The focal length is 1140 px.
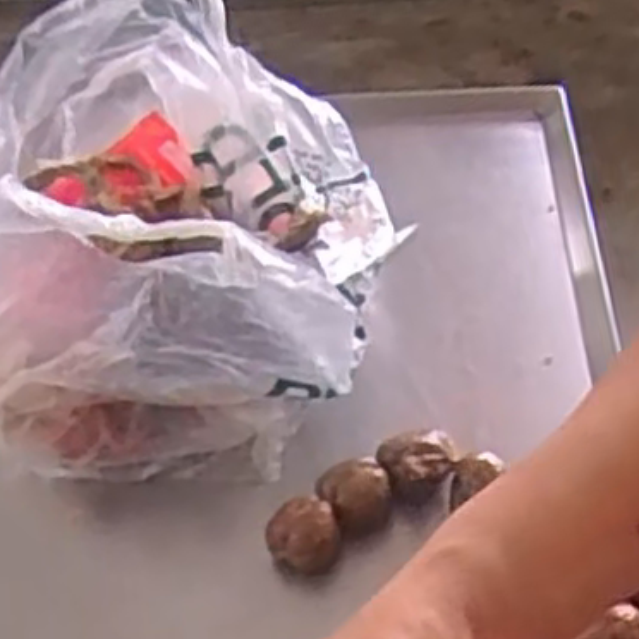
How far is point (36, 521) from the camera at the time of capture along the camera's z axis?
605mm

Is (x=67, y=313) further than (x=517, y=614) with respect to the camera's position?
Yes

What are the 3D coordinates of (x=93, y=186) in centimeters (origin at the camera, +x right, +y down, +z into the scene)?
(-12.1, -7.2, 63.2)

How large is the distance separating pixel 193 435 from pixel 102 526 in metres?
0.068

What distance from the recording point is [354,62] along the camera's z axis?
7.346 feet

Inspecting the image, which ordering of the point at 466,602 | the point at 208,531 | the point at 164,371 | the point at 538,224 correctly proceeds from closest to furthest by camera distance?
1. the point at 466,602
2. the point at 164,371
3. the point at 208,531
4. the point at 538,224

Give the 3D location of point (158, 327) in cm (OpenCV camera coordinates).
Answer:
(-6.8, 0.3, 49.9)

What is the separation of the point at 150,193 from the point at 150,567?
192 millimetres

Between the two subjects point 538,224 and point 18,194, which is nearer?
point 18,194

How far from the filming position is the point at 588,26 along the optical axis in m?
2.150

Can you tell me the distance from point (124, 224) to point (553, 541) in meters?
0.212

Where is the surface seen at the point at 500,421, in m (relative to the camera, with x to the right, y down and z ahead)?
(0.096, 0.054, 0.602)

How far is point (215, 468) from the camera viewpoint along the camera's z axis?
600 mm

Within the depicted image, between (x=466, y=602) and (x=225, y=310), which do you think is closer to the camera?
(x=466, y=602)

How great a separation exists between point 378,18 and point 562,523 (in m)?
2.012

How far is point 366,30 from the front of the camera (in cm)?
223.4

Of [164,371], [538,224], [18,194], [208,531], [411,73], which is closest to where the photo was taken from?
[18,194]

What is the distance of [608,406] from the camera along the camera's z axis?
0.391 meters

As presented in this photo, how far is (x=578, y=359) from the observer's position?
0.628m

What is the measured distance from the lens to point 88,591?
0.582 metres

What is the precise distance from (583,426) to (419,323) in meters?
0.264

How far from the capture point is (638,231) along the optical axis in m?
1.846

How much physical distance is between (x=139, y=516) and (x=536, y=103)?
1.280 ft
